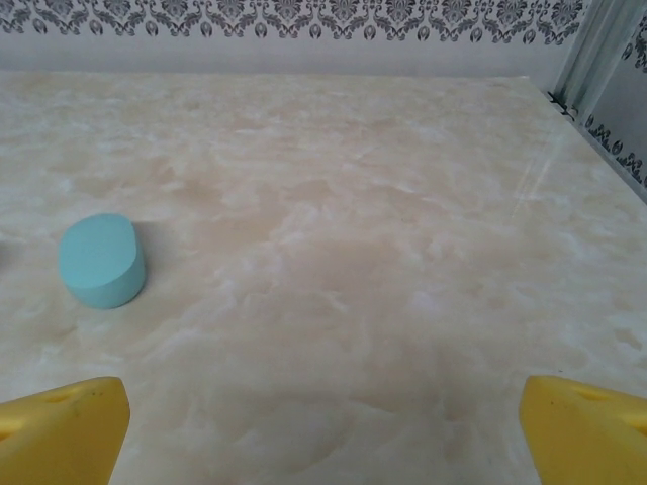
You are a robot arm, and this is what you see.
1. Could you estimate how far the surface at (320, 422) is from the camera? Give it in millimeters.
178 millimeters
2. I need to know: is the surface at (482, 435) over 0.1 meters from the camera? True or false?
True
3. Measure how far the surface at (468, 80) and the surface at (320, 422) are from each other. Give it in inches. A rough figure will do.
17 inches
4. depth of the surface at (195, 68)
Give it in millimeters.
459 millimeters
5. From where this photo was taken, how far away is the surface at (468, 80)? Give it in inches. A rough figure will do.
18 inches
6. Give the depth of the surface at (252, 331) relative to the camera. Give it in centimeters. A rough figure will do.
21 centimeters
